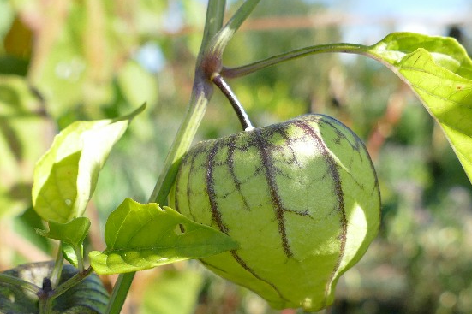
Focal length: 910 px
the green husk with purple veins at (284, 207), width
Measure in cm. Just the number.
3.9
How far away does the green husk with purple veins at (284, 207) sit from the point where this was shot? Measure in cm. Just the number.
17.2
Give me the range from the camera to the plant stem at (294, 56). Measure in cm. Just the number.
17.1
